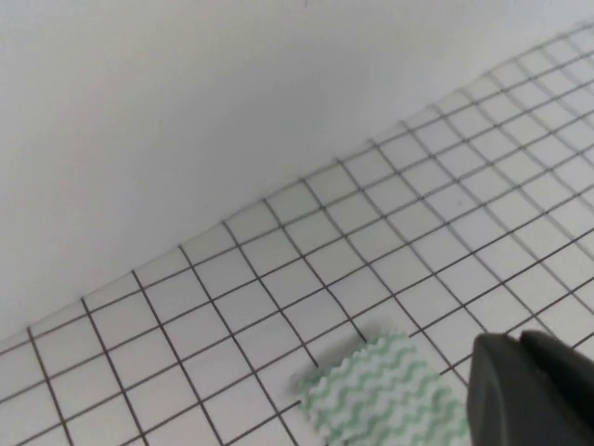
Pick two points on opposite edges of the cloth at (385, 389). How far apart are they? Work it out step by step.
Actual size ≈ 12.4 cm
Edge pixels: (298, 389), (451, 389)
Size in the image = 451 - 298 = 153 px
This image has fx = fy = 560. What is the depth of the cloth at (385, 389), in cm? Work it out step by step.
Distance = focal length × actual size / size in the image = 560 × 12.4 / 153 = 45.4 cm
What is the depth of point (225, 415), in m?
0.44
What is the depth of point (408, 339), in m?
0.48
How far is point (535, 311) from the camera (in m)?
0.50
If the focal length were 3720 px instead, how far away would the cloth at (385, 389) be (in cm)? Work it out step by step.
Distance = focal length × actual size / size in the image = 3720 × 12.4 / 153 = 301.5 cm
